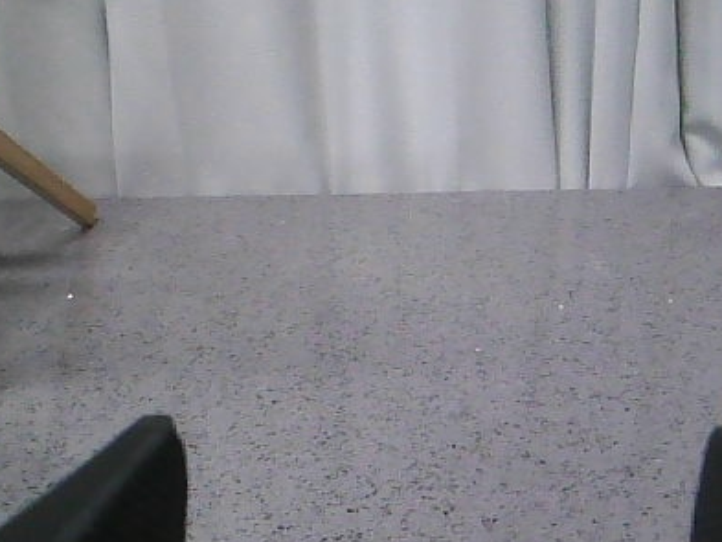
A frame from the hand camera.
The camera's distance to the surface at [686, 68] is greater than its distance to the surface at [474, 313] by fifteen centimetres.
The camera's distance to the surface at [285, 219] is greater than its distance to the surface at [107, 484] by sixty-two centimetres.
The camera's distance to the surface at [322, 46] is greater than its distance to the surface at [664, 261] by eleven centimetres.
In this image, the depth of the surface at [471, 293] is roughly fifty-nine centimetres.
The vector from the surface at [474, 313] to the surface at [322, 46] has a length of twenty-seven centimetres.
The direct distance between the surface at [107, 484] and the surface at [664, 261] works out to fifty-six centimetres.
